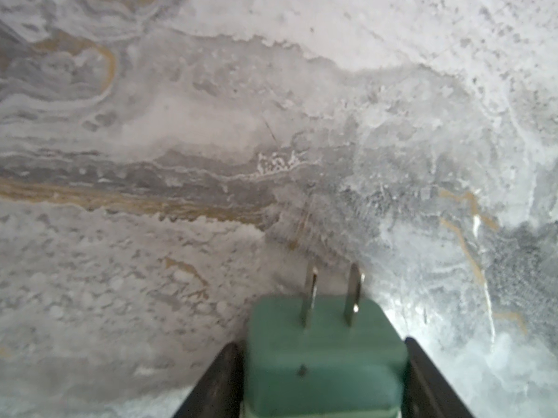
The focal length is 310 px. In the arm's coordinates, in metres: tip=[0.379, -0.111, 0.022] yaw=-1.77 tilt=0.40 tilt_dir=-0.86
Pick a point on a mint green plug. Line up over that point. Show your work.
Mint green plug: pixel (319, 373)
Spot straight below the gripper: (321, 351)
Gap right in the image ≈ -0.006 m
Gap up in the image ≈ 0.009 m, ignoring height (the point only appears below the landing spot because of the viewpoint)
Image right, in the arm's axes = (cos(yaw), sin(yaw)) = (cos(-1.77), sin(-1.77)) = (-0.198, -0.980)
Image up, in the arm's axes = (-sin(yaw), cos(yaw)) = (0.980, -0.198)
Move = gap right × image right + gap up × image up = -0.006 × (-0.198, -0.980) + 0.009 × (0.980, -0.198) = (0.010, 0.004) m
New position = tip + move = (0.379, -0.111) + (0.010, 0.004) = (0.389, -0.107) m
Length of the move = √(0.010² + 0.004²) = 0.011 m
Already lined up (within 0.02 m)? 0.011 < 0.02, so yes
